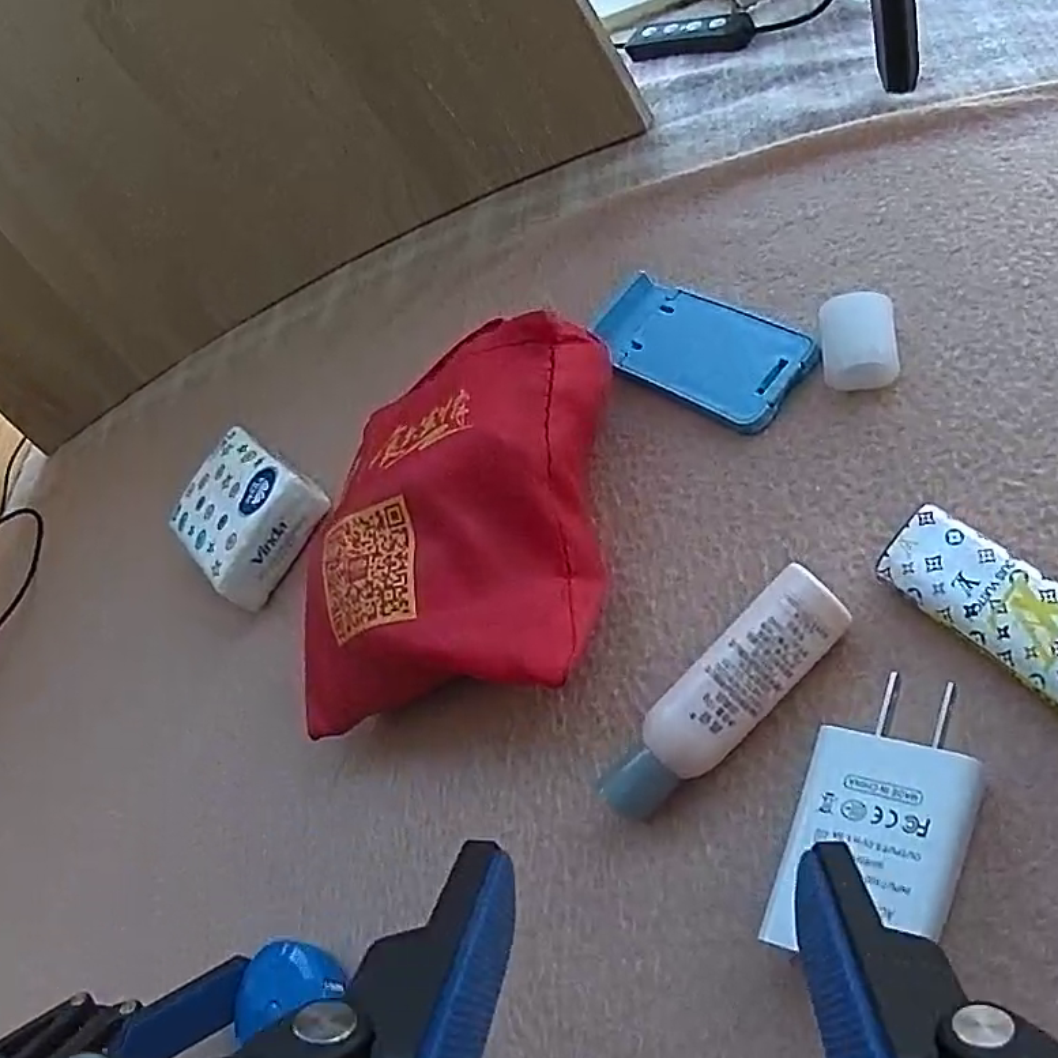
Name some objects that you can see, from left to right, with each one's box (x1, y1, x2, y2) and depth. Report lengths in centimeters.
1. white tissue pack: [172, 426, 330, 611], 29.1 cm
2. blue ball: [234, 940, 349, 1046], 22.2 cm
3. red fabric pouch: [305, 310, 613, 739], 21.4 cm
4. blue phone case: [592, 274, 818, 434], 24.0 cm
5. small white bottle: [598, 562, 851, 820], 18.6 cm
6. white power adapter: [758, 673, 984, 952], 15.6 cm
7. white plastic cap: [817, 290, 900, 391], 21.6 cm

